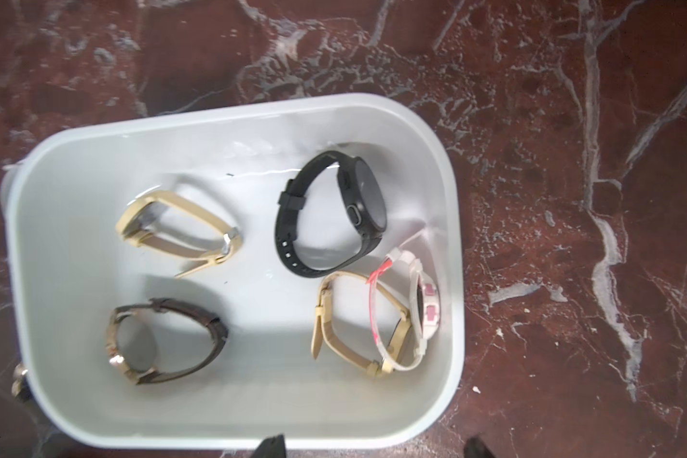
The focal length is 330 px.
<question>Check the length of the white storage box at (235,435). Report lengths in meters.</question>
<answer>around 0.247 m</answer>
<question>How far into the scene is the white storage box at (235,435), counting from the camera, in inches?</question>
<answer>6.9 in.</answer>
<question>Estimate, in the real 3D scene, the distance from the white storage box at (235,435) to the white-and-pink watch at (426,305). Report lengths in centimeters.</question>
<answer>Best guess: 12.2 cm.</answer>
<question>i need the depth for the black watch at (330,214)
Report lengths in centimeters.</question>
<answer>The black watch at (330,214) sits about 22.2 cm away.</answer>
